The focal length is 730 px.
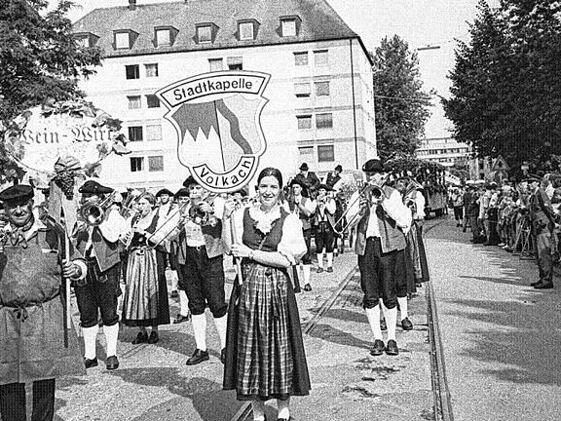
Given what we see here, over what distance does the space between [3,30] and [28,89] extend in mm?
2065

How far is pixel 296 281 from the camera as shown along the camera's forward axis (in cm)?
800

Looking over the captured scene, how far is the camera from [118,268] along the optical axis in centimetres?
774

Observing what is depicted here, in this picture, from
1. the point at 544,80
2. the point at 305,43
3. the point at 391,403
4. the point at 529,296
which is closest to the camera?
the point at 391,403

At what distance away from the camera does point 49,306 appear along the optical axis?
15.9 feet

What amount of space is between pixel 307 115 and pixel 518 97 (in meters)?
28.0

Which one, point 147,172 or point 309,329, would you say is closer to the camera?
point 309,329

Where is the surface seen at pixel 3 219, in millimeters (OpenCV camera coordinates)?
(-1892, 63, 4944)

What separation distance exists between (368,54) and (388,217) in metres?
52.9

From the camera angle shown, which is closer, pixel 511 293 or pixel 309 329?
pixel 309 329

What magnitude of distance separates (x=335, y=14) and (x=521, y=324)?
47724mm

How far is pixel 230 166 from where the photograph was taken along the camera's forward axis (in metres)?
6.43

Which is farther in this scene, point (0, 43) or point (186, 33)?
point (186, 33)

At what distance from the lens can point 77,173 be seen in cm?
632

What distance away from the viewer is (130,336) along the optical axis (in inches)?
370

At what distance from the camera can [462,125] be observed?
32053mm

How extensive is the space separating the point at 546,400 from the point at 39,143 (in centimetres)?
474

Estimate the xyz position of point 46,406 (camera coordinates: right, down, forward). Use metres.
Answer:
(-1.61, 1.35, 4.98)

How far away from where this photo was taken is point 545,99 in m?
22.4

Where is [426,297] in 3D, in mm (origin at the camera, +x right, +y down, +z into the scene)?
(2269, 1358, 11303)

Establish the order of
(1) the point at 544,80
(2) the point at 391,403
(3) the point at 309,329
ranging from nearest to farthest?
1. (2) the point at 391,403
2. (3) the point at 309,329
3. (1) the point at 544,80

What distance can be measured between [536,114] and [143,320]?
18.5 meters

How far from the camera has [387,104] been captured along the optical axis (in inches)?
2555
